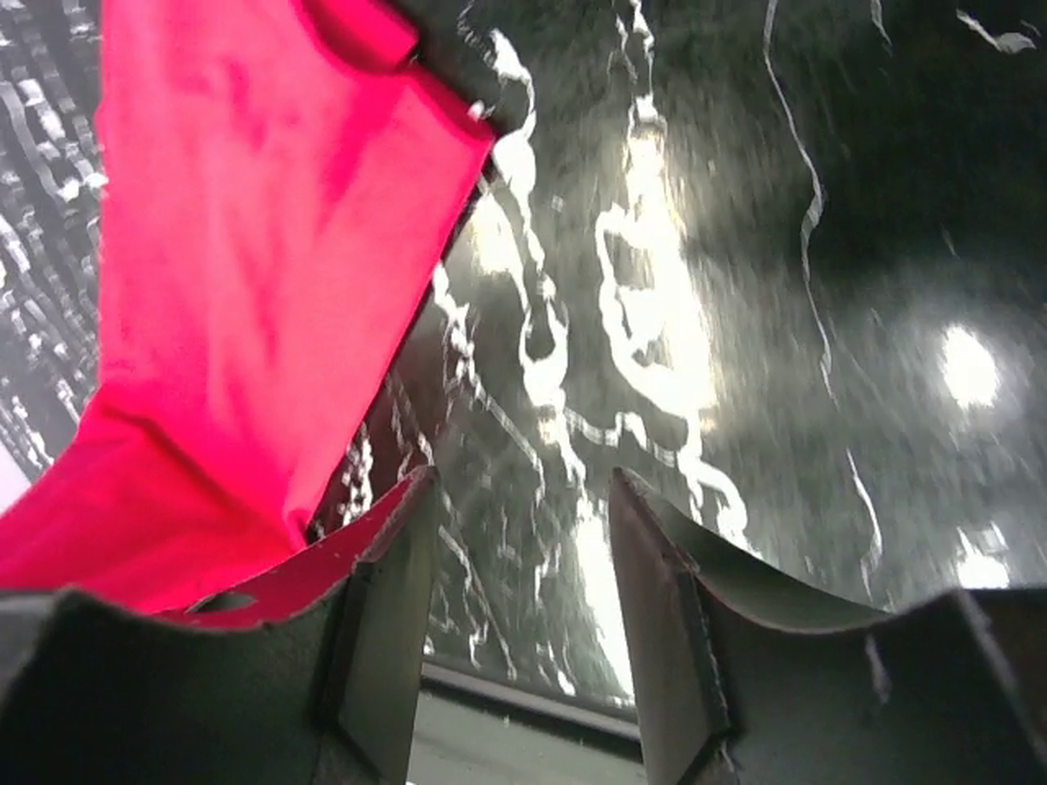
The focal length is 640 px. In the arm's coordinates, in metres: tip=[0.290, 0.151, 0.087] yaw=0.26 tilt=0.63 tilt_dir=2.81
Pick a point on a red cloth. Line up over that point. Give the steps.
Red cloth: at (292, 170)
Spot straight below the gripper: (653, 351)
Error right in the picture ≈ -0.136 m
Error up in the picture ≈ 0.048 m
Picture right, in the arm's axes = (cos(yaw), sin(yaw)) = (cos(0.26), sin(0.26)) = (0.966, 0.257)
Picture up, in the arm's axes = (-sin(yaw), cos(yaw)) = (-0.257, 0.966)
Move = error right × picture right + error up × picture up = -0.136 × (0.966, 0.257) + 0.048 × (-0.257, 0.966) = (-0.144, 0.011) m
Target = tip + move = (0.290, 0.151) + (-0.144, 0.011) = (0.146, 0.162) m
Distance to move = √((-0.144)² + 0.011²) = 0.144 m
Already lined up (within 0.02 m)? 0.144 ≥ 0.02, so no
